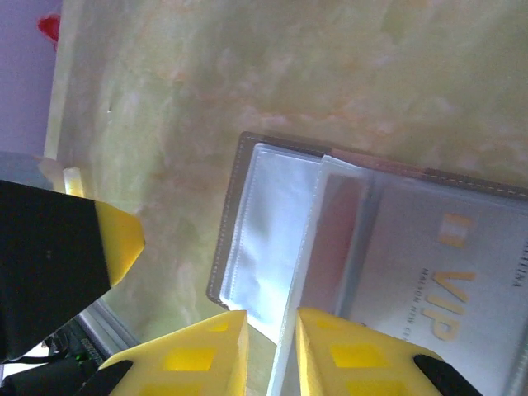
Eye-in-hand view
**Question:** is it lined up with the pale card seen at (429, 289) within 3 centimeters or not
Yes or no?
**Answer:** no

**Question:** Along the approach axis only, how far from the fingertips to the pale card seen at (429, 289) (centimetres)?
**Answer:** 2.4 centimeters

